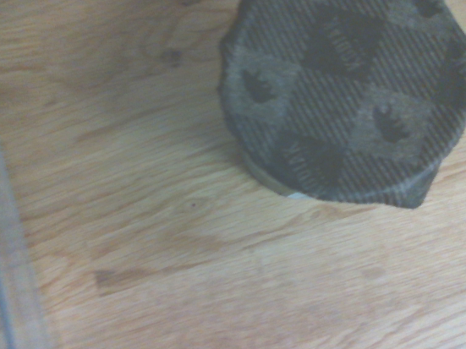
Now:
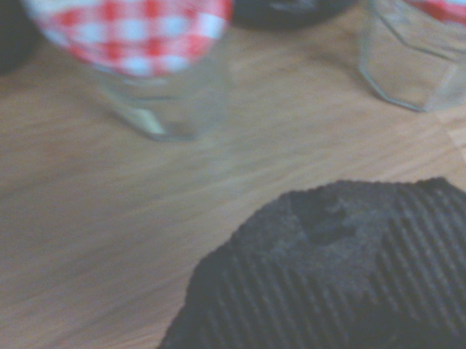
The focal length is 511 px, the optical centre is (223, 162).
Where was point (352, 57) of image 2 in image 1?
out of view
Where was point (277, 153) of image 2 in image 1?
out of view
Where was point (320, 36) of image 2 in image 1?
out of view
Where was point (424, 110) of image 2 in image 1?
out of view
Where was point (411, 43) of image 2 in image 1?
out of view
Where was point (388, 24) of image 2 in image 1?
out of view
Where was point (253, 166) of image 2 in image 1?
out of view
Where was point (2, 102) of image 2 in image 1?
out of view
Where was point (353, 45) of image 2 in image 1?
out of view
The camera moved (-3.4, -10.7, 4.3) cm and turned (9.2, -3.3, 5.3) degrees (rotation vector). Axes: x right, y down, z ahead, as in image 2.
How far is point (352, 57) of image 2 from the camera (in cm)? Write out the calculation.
Match in image 1: out of view, so can't triangulate
Estimated depth ≈ 29.5 cm
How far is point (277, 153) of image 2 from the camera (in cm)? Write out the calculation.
Match in image 1: out of view, so can't triangulate
Estimated depth ≈ 28.0 cm
